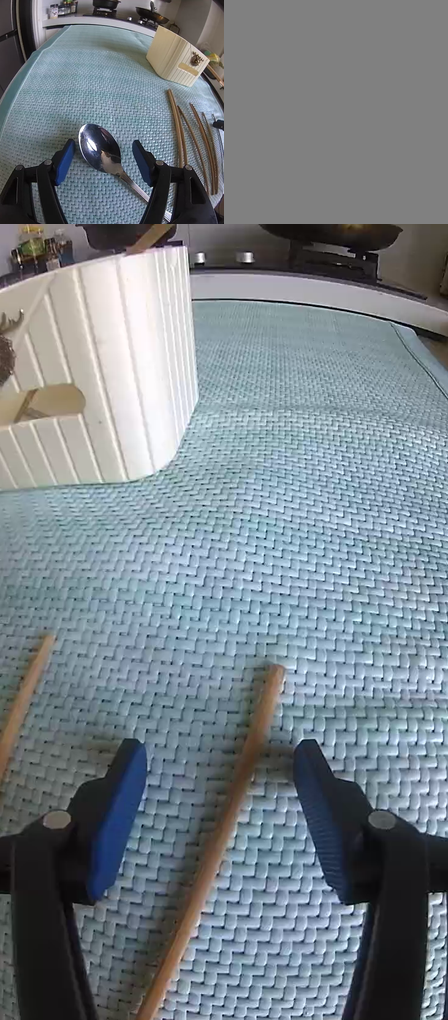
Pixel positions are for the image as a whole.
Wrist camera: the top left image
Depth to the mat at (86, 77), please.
roughly 19 centimetres
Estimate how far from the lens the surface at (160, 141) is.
roughly 15 centimetres
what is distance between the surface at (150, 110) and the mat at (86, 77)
roughly 13 centimetres
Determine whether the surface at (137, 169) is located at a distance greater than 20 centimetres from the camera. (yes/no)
no
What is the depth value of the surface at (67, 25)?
roughly 44 centimetres
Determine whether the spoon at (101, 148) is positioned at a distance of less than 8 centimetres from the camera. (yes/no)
no
